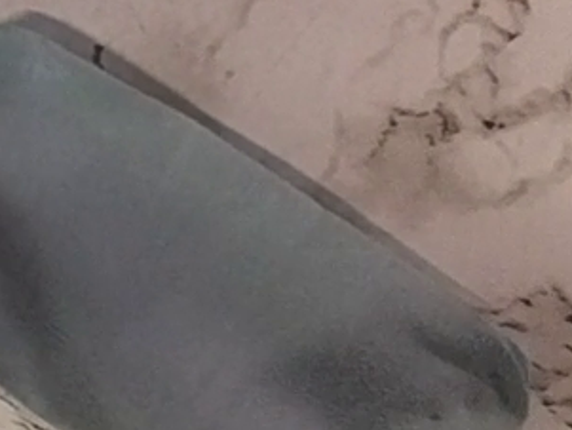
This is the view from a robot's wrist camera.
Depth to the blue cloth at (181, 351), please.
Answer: Roughly 11.7 centimeters.
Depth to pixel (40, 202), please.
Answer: Roughly 11.7 centimeters.
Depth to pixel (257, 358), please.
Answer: Roughly 11.6 centimeters.
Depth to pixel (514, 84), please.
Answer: Roughly 10.8 centimeters.
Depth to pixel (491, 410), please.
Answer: Roughly 11.3 centimeters.
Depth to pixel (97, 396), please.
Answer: Roughly 12.0 centimeters.
